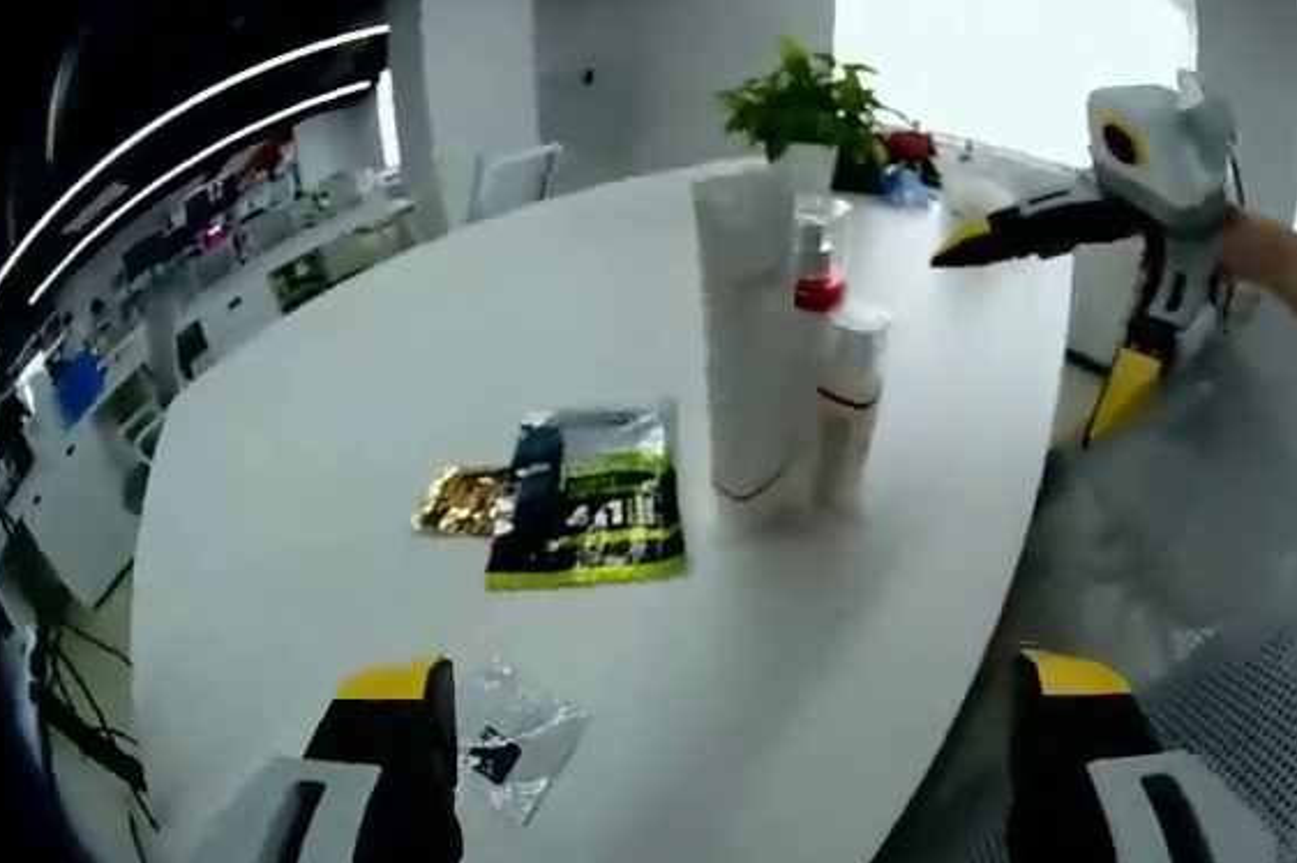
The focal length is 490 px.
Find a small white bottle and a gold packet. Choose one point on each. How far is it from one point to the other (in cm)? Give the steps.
Small white bottle: at (850, 384), depth: about 22.0 cm
Gold packet: at (455, 508), depth: about 28.8 cm
Offset across the image: about 24.4 cm
Depth offset = 28.8 - 22.0 = 6.8 cm
Straight-line distance = sqrt(offset across the image^2 + depth offset^2) = sqrt(24.4^2 + 6.8^2) = 25.3 cm
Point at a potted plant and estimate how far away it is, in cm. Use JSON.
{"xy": [815, 100], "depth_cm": 81.1}
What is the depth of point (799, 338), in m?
0.222
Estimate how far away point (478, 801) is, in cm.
15.5
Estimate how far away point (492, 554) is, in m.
0.261
